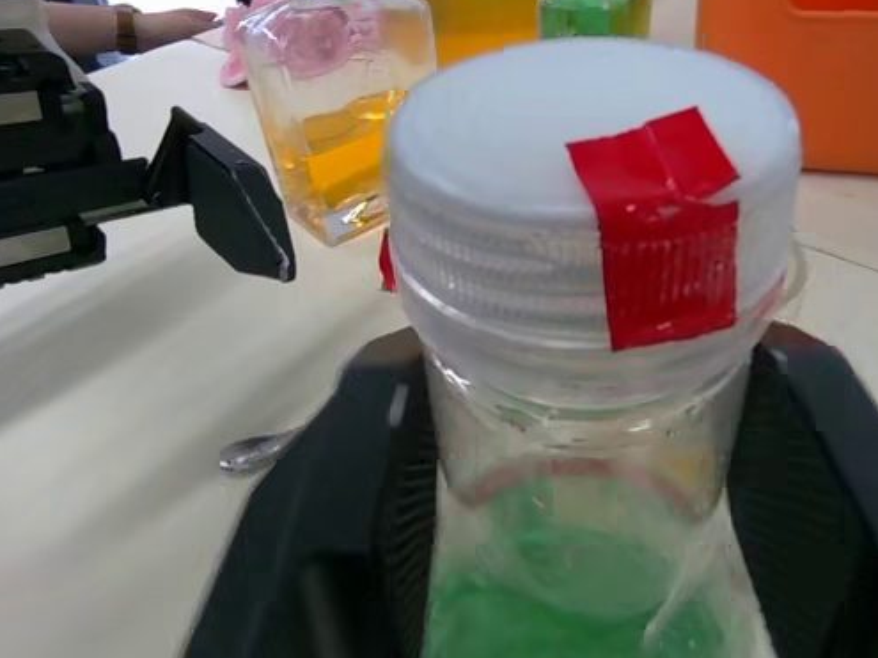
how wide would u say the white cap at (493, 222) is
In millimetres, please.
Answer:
37
